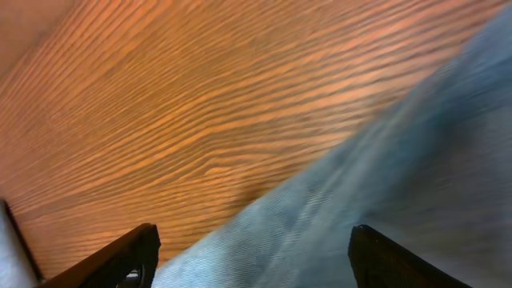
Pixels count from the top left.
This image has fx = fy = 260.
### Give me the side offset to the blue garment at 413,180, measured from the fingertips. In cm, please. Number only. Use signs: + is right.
6.5

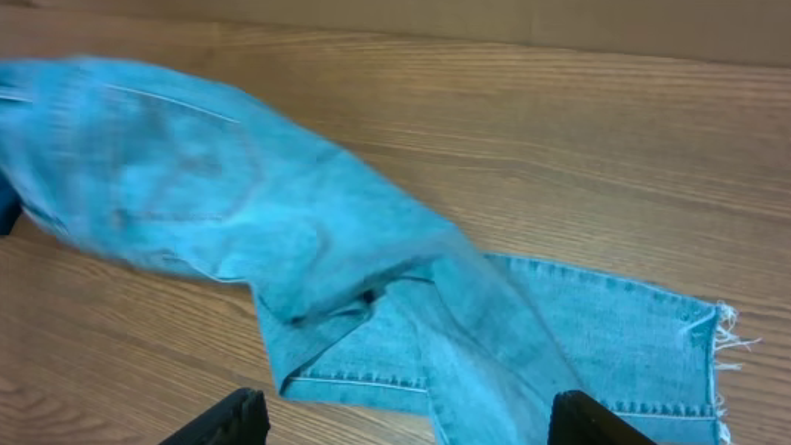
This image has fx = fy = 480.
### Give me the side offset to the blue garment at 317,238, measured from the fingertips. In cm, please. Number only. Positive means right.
-8.9

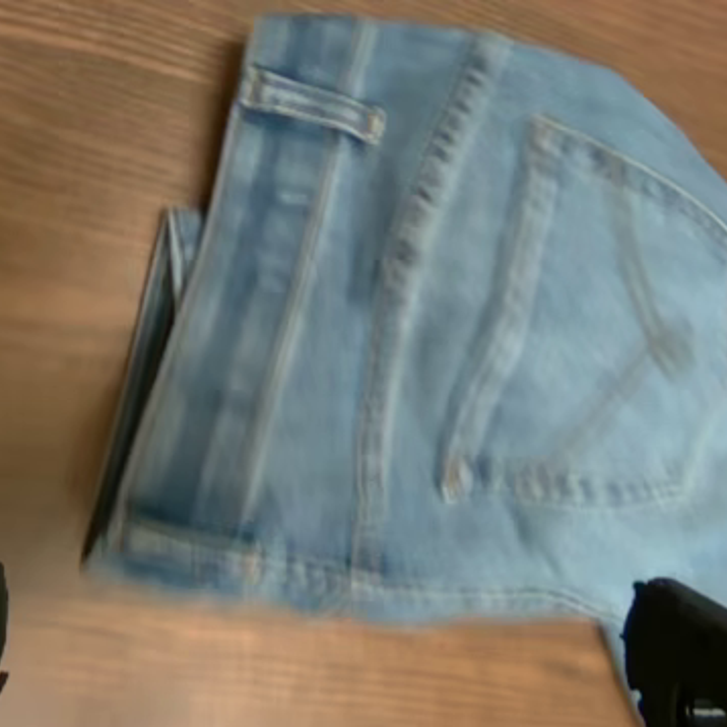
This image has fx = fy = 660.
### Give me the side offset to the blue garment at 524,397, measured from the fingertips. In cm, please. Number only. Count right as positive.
7.5

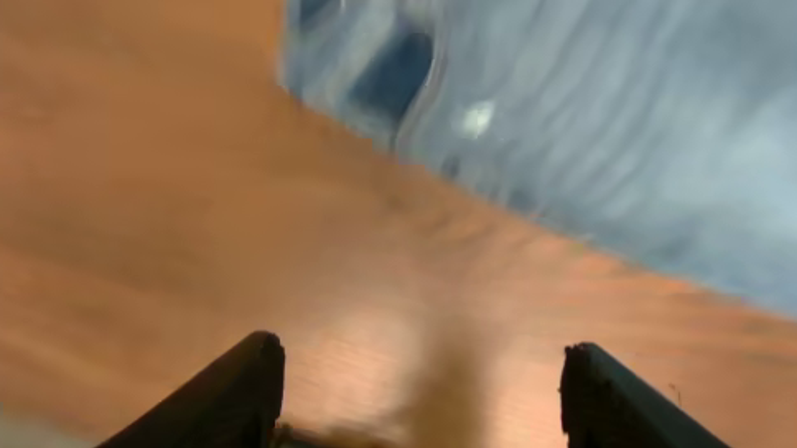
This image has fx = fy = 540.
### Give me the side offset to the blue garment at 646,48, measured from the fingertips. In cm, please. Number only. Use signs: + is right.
14.1

